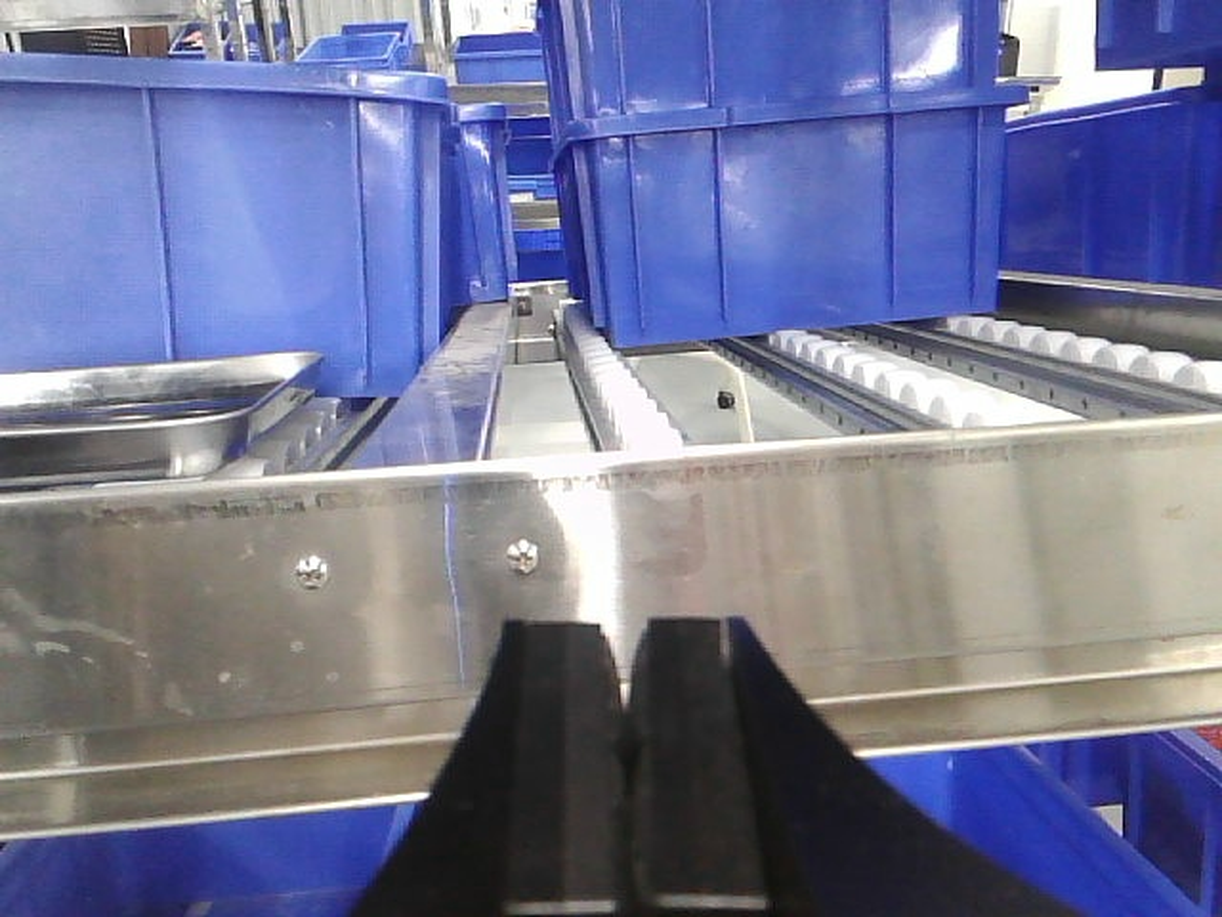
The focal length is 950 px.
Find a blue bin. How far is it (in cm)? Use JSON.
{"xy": [243, 209], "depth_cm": 50.1}
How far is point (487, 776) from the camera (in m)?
0.085
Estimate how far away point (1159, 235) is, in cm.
81.6
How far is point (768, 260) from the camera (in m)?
0.761
